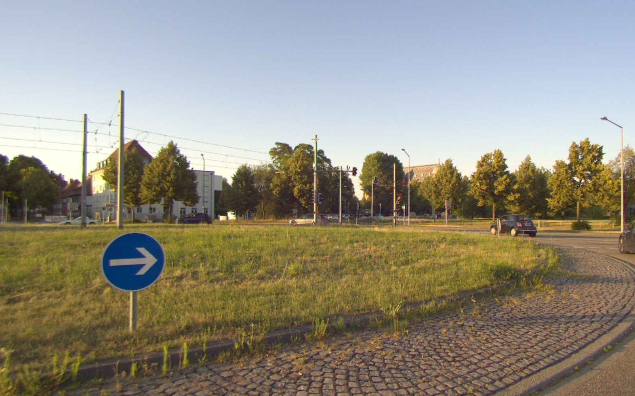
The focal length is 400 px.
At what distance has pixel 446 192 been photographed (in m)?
60.6

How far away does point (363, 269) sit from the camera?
306 inches

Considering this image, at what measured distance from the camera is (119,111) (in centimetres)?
2579

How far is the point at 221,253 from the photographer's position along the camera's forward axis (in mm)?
9227

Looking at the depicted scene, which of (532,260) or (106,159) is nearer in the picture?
(532,260)

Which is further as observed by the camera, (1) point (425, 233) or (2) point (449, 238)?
(1) point (425, 233)

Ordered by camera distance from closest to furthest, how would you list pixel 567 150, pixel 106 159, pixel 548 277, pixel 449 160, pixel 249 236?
pixel 548 277
pixel 249 236
pixel 567 150
pixel 449 160
pixel 106 159

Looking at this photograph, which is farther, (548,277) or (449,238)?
(449,238)

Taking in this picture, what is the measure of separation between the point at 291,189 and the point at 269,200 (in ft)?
53.2

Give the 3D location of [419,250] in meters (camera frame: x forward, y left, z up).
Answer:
(10.68, -2.77, -1.38)

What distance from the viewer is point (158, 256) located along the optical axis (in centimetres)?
436

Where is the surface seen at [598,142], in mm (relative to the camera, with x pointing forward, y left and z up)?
(39530, -29090, 5564)

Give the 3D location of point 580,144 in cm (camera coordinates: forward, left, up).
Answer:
(3969, -2730, 537)

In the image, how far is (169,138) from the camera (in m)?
63.4

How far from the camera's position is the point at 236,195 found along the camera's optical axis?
64448mm

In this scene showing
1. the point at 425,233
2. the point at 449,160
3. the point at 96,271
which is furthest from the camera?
the point at 449,160

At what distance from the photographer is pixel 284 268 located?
751 centimetres

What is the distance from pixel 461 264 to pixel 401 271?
73.6 inches

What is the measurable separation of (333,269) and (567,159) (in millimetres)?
40796

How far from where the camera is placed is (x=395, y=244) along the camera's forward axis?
41.0 ft

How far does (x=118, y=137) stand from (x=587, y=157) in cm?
4227

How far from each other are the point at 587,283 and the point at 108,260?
8060 millimetres

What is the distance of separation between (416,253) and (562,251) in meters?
5.90
